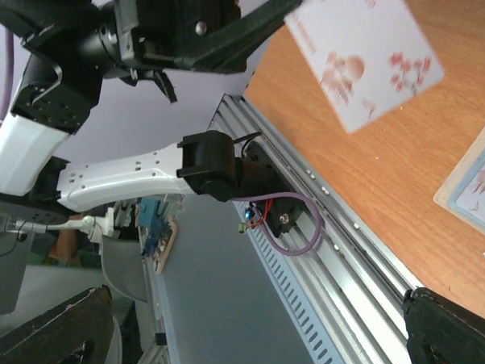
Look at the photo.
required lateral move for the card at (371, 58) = right
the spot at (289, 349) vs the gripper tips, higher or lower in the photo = lower
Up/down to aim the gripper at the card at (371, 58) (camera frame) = up
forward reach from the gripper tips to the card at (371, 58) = 10cm
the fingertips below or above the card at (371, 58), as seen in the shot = below
